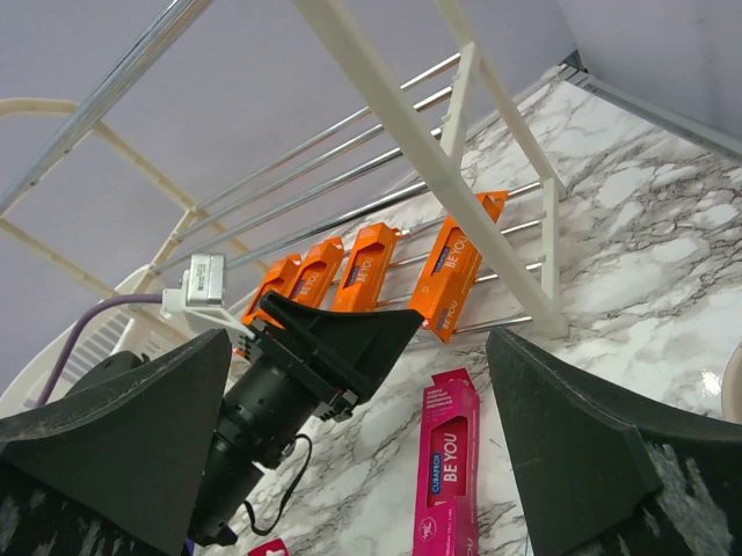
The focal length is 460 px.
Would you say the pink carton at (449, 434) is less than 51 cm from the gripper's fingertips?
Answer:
yes
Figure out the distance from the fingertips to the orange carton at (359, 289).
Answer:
Measured at the fingertips, my distance to the orange carton at (359, 289) is 35.5 cm.
